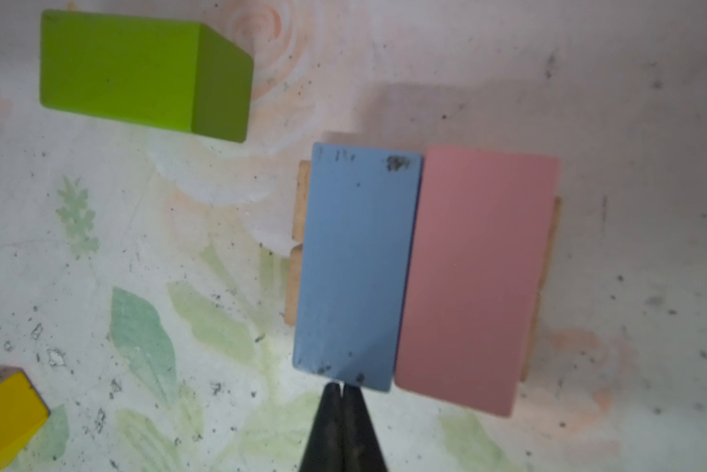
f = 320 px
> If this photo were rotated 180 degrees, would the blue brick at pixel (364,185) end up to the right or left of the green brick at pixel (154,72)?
left
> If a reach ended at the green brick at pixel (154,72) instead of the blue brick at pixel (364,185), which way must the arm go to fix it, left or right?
right
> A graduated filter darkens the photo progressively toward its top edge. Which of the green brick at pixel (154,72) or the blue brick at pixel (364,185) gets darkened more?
the green brick
